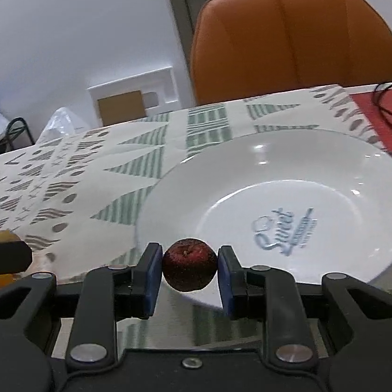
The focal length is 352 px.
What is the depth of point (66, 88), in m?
1.81
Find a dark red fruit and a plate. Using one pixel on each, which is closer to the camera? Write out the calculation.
Dark red fruit: pixel (188, 264), depth ≈ 12.4 cm
Plate: pixel (361, 159), depth ≈ 26.9 cm
Comparison: 12.4 < 26.9
Answer: dark red fruit
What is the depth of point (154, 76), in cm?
172.3
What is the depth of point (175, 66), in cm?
171.5
